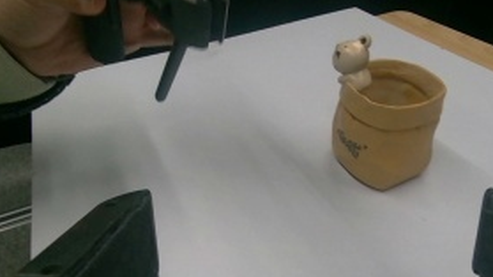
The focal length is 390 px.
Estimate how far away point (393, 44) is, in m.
0.52
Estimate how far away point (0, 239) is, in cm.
117.4
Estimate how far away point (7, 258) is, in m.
1.11
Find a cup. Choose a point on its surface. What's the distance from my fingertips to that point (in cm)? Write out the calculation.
Where the fingertips would meet: at (310, 205), depth: about 11.2 cm
Cup: at (387, 129), depth: about 27.2 cm
Forward = object depth - fingertip depth = 27.2 - 11.2 = 16.0 cm
Right of the fingertips: about 6.7 cm
Down from the fingertips: about -4.5 cm
Total distance = sqrt(forward^2 + right^2 + down^2) = sqrt(16.0^2 + 6.7^2 + (-4.5)^2) = 17.9 cm
